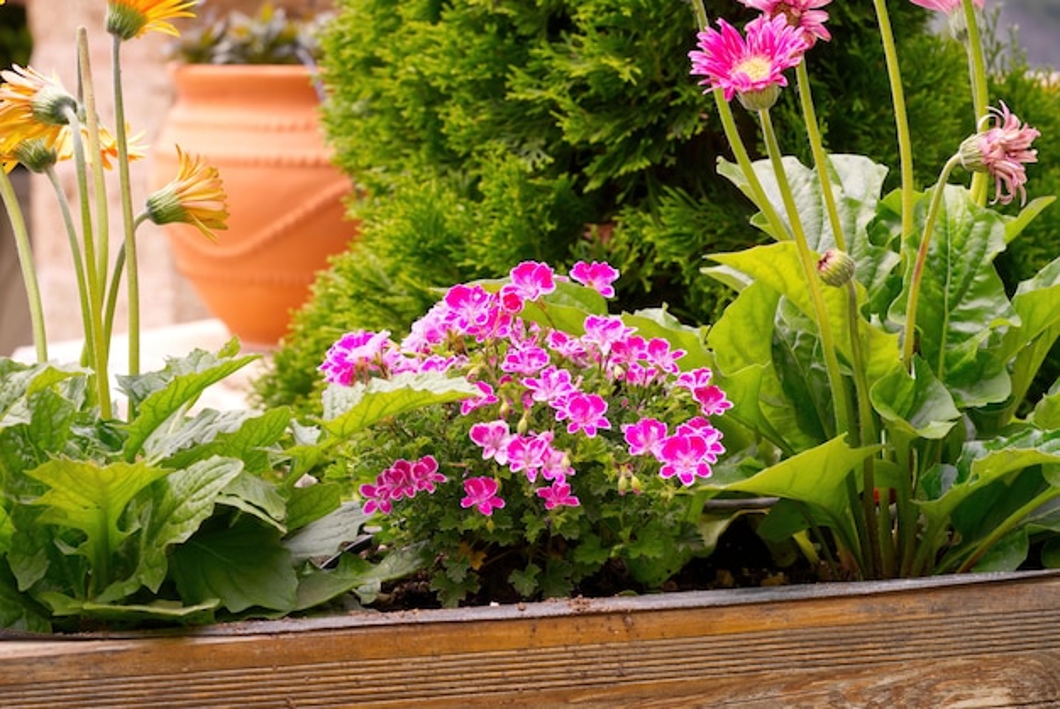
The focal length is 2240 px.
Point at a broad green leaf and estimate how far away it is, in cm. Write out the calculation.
Location: (960, 296)
Opposite edges: (955, 186), (964, 405)
Size in pixels = √((964 - 955)² + (405 - 186)²) = 219 px
Real size ≈ 14.6 cm
Depth = focal length × real size / size in pixels = 2240 × 14.6 / 219 = 149.3 cm
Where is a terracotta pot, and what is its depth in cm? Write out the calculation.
Location: (258, 193)
Opposite edges: (241, 68), (275, 342)
Size in pixels = √((275 - 241)² + (342 - 68)²) = 276 px
Real size ≈ 35.1 cm
Depth = focal length × real size / size in pixels = 2240 × 35.1 / 276 = 284.9 cm
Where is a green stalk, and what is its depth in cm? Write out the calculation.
Location: (92, 247)
Opposite edges: (78, 31), (105, 417)
Size in pixels = √((105 - 78)² + (417 - 31)²) = 387 px
Real size ≈ 24.7 cm
Depth = focal length × real size / size in pixels = 2240 × 24.7 / 387 = 143.0 cm
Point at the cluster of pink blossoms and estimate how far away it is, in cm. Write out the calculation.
Location: (537, 388)
Opposite edges: (320, 368), (727, 408)
Size in pixels = √((727 - 320)² + (408 - 368)²) = 409 px
Real size ≈ 25.7 cm
Depth = focal length × real size / size in pixels = 2240 × 25.7 / 409 = 140.8 cm
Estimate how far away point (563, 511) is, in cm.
136.5
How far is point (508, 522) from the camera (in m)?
1.376
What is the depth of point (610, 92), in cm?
185.5
